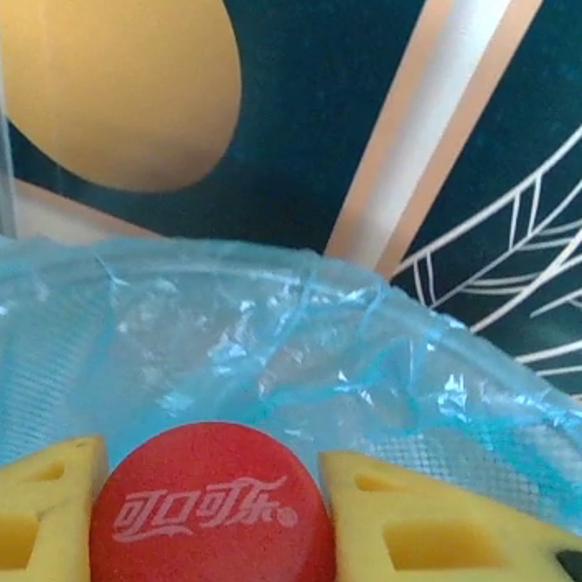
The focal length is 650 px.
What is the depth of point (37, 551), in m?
0.066
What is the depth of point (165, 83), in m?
0.350
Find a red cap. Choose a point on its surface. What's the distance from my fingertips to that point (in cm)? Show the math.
Where the fingertips would meet: at (206, 480), depth ≈ 9.4 cm
Red cap: at (211, 526), depth ≈ 7.5 cm
Ahead = object depth − fingertip depth = 7.5 − 9.4 = -1.9 cm
Right of the fingertips ≈ 0.0 cm
Down from the fingertips ≈ -0.1 cm
Straight-line distance = √(ahead² + right² + down²) = √((-1.9)² + 0.0² + (-0.1)²) = 1.9 cm
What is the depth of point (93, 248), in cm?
19.9
